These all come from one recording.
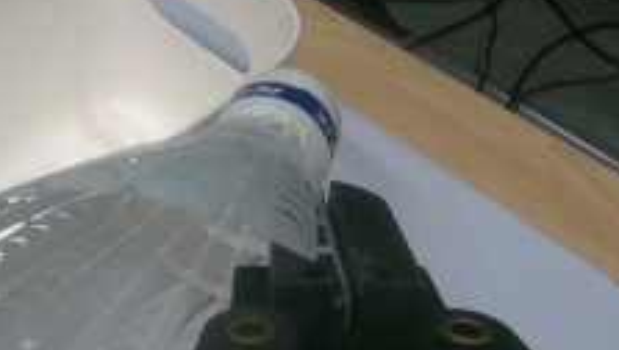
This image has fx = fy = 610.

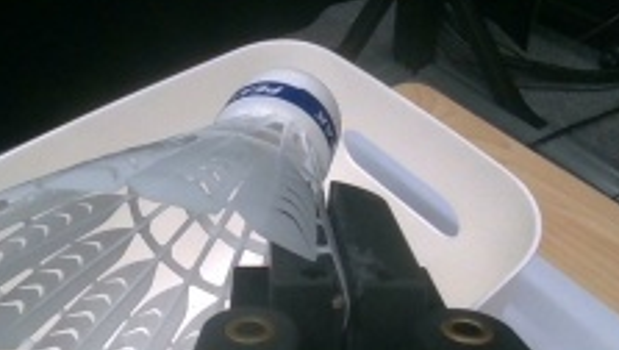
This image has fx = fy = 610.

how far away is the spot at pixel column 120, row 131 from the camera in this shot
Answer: It's roughly 292 mm from the lens.
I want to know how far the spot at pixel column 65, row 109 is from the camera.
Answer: Depth: 1256 mm.
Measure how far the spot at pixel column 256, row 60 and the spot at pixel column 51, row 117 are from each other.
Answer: That's roughly 1065 mm.
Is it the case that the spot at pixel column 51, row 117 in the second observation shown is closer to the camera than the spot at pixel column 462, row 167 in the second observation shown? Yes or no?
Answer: No.
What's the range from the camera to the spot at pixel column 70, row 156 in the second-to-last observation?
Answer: The depth is 385 mm.
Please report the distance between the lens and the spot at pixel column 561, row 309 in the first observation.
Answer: I'd say 336 mm.
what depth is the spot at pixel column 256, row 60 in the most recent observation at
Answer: About 318 mm.
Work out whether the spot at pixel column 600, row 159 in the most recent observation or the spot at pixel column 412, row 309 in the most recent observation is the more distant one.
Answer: Farther: the spot at pixel column 600, row 159 in the most recent observation
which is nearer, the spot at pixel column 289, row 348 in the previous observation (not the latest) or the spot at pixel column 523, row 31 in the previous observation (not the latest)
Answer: Closer: the spot at pixel column 289, row 348 in the previous observation (not the latest)
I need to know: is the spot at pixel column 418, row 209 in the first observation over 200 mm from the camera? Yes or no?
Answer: Yes.
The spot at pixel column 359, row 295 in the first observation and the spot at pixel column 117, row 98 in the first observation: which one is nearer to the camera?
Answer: The spot at pixel column 359, row 295 in the first observation is closer to the camera.
